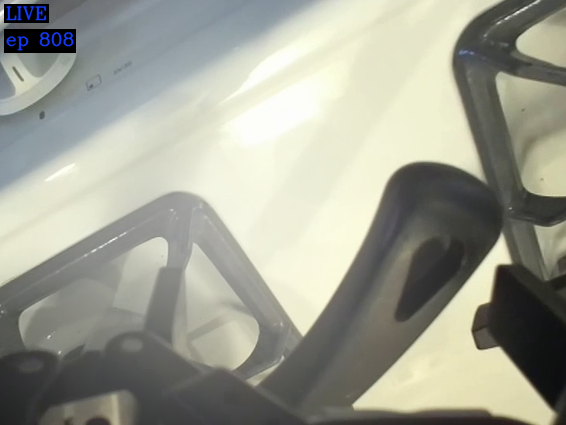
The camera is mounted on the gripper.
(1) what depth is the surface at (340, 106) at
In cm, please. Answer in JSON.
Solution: {"estimate_cm": 28.5}
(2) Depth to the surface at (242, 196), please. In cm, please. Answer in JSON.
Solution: {"estimate_cm": 30.0}
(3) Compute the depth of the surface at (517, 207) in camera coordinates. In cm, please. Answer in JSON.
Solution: {"estimate_cm": 33.5}
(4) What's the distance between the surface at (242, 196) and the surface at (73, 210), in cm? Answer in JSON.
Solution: {"estimate_cm": 8.7}
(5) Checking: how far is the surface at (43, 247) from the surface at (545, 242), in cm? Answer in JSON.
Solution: {"estimate_cm": 31.7}
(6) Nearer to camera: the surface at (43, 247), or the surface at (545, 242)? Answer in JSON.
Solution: {"estimate": "surface at (43, 247)"}
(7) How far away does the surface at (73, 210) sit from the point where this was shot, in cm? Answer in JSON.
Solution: {"estimate_cm": 28.0}
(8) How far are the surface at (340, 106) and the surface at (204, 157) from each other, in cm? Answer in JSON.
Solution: {"estimate_cm": 7.2}
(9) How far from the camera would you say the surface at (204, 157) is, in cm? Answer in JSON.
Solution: {"estimate_cm": 28.2}
